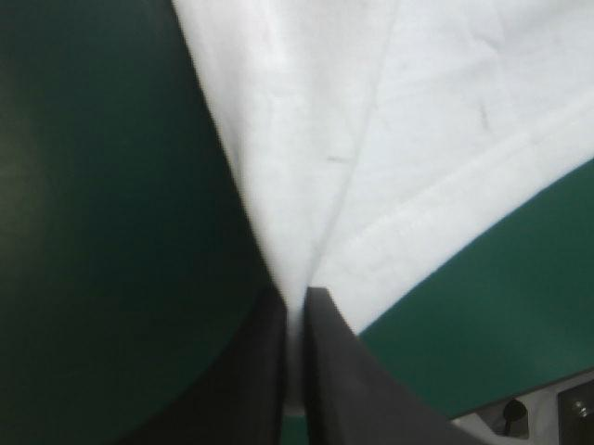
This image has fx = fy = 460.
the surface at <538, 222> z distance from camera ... 16.8 centimeters
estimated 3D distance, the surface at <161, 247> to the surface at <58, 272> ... 2.9 centimeters
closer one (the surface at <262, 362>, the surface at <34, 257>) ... the surface at <262, 362>
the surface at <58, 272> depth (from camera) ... 13.4 centimeters
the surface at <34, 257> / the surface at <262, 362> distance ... 8.6 centimeters
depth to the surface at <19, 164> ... 12.5 centimeters
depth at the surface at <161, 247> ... 13.8 centimeters
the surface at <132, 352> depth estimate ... 14.6 centimeters
